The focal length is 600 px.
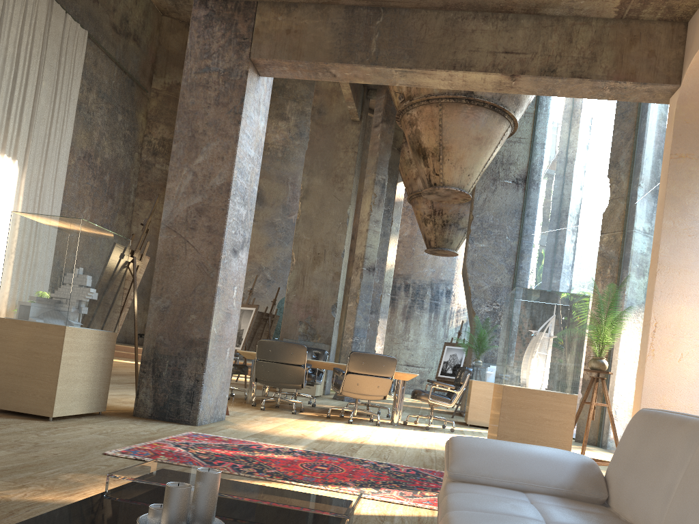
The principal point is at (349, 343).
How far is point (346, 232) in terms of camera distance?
12284 millimetres

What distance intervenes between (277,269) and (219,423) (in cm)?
1418

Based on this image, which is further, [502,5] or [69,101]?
[69,101]

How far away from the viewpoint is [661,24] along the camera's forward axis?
16.1ft

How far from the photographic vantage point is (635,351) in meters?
22.9

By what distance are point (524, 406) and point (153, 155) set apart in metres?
18.7

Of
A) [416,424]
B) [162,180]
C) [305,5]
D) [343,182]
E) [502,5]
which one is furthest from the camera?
[162,180]

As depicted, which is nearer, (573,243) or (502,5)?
(502,5)

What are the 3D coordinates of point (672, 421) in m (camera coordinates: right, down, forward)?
(1.00, 0.24, 1.86)

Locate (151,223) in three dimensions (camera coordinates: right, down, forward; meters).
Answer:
(-6.72, -4.07, 20.41)

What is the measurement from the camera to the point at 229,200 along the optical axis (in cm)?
535

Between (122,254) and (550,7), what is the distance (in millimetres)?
51904

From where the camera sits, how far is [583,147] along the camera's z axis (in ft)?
90.5

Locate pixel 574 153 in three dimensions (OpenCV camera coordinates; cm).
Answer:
(1011, -854, 2697)

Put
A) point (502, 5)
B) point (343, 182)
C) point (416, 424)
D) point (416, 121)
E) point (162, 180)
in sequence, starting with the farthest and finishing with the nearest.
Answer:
point (162, 180)
point (343, 182)
point (416, 121)
point (416, 424)
point (502, 5)

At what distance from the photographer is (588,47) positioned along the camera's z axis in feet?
16.3

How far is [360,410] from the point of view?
299 inches

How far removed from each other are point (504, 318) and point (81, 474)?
29231 mm

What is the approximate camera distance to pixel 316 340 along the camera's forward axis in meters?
12.3

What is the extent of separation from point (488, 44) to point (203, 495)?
481 centimetres

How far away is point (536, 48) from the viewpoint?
504 centimetres

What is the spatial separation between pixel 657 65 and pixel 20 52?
14.4 m

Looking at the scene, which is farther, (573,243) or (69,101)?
(573,243)
